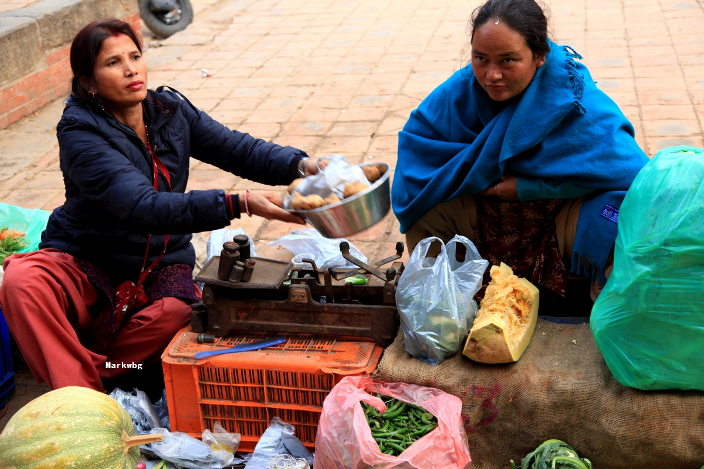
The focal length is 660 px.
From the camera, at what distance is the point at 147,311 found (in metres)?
2.86

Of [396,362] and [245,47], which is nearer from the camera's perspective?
[396,362]

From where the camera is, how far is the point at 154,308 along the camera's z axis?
2.87m

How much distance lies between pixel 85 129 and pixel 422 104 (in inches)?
58.9

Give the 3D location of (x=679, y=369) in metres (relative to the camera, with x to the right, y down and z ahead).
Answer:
(1.09, 0.45, 2.19)

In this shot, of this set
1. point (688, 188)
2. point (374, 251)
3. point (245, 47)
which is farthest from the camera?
point (245, 47)

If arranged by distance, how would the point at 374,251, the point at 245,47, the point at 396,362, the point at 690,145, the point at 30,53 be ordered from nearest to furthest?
the point at 396,362 → the point at 374,251 → the point at 690,145 → the point at 30,53 → the point at 245,47

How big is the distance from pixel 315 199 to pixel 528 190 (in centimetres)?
92

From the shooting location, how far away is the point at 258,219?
14.8 ft

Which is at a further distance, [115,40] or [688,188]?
[115,40]

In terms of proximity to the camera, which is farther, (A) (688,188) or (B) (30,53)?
(B) (30,53)

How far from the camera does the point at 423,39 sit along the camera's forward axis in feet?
26.2

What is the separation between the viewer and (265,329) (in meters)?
2.78

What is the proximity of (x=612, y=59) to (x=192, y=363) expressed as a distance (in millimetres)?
5808

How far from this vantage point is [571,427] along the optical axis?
2.40 m

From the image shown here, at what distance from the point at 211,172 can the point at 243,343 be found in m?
2.74

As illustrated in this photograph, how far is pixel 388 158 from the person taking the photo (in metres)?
5.04

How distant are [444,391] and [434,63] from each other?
528 centimetres

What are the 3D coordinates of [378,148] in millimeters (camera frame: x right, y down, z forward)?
(208, -685, 5242)

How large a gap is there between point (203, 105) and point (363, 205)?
4659mm

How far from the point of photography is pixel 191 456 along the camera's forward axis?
8.32 feet

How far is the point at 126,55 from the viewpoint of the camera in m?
2.71

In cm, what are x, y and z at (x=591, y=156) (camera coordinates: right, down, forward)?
(95, -31, 263)
